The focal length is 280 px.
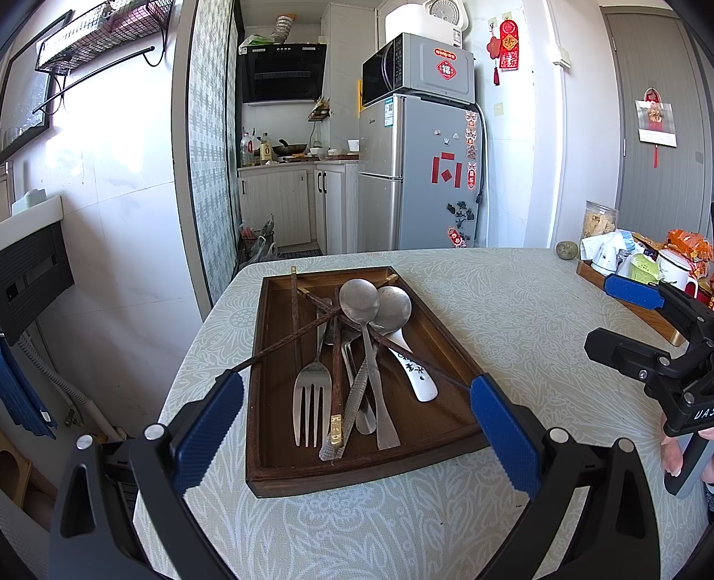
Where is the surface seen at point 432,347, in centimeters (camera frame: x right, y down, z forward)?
(7.3, 5.5, 26.6)

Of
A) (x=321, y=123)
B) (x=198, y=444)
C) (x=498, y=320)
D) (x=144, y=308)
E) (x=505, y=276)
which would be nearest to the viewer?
(x=198, y=444)

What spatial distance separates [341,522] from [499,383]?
0.598ft

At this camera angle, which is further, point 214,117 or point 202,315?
point 214,117

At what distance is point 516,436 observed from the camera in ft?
0.221

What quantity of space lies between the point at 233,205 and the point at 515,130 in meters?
1.752

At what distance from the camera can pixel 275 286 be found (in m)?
0.364

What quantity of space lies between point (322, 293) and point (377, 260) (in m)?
0.172

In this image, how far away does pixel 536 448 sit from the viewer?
0.058 meters

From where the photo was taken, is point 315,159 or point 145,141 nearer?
point 145,141

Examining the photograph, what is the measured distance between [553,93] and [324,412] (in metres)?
1.239

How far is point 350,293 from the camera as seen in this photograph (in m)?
0.279

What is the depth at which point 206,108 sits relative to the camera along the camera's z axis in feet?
3.022

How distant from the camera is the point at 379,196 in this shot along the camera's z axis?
1057 mm

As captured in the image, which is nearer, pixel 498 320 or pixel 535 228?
pixel 498 320

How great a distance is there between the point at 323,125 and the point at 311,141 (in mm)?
208

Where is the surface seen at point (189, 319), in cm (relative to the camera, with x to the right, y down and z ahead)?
(-46.2, 8.1, 68.4)

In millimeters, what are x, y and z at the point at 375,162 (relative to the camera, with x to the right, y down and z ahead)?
(73, -505, 1043)

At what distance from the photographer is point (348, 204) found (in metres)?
1.360

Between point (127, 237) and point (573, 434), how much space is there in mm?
885

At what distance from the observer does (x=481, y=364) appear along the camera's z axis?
0.831 feet

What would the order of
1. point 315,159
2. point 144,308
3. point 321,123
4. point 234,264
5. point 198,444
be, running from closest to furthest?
point 198,444 → point 144,308 → point 234,264 → point 315,159 → point 321,123

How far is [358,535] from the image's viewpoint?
11.7cm
